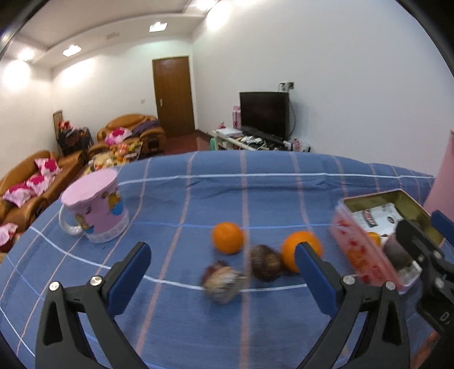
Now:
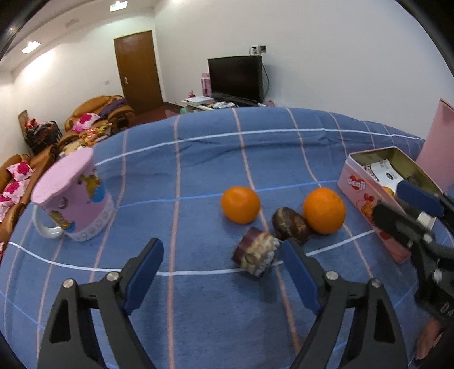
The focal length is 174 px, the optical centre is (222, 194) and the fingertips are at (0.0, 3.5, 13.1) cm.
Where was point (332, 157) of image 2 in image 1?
[330, 202]
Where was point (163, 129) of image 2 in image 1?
[180, 163]
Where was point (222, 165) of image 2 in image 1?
[222, 202]
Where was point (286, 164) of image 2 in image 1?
[282, 206]
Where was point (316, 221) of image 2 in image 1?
[290, 260]
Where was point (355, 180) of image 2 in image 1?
[344, 224]
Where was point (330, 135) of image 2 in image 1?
[330, 179]
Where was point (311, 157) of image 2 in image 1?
[307, 201]
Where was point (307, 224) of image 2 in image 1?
[281, 262]
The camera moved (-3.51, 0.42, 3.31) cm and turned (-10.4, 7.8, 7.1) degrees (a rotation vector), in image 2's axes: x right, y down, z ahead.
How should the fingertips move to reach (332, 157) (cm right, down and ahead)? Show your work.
Match in image 1: (330, 202)
Lens distortion: too large to triangulate
Depth by eye ≈ 23.1 cm
Right of the camera ≈ 17.5 cm
Down from the camera ≈ -5.7 cm
From the fingertips = (right, down, depth) − fingertips = (17.5, -5.7, 23.1) − (0.0, 3.5, 13.1) = (17.5, -9.2, 10.0) cm
Between the fingers? no
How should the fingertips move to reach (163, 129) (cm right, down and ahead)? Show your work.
Match in image 1: (180, 163)
Lens distortion: too large to triangulate
Depth by eye ≈ 23.9 cm
Right of the camera ≈ -8.8 cm
Down from the camera ≈ -9.7 cm
From the fingertips = (right, down, depth) − fingertips = (-8.8, -9.7, 23.9) − (0.0, 3.5, 13.1) = (-8.8, -13.2, 10.8) cm
Between the fingers? no
